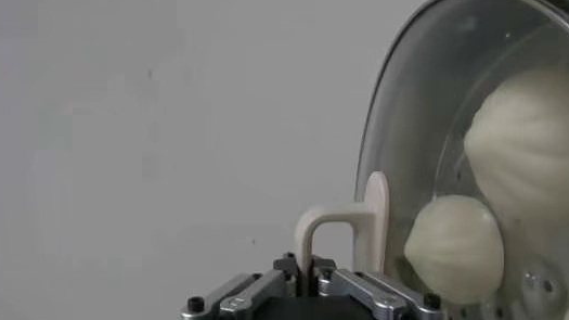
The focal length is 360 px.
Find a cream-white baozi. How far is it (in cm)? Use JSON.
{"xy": [452, 250], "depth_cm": 24.2}
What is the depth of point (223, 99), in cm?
47.2
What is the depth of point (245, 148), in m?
0.481
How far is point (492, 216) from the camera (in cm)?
24.0
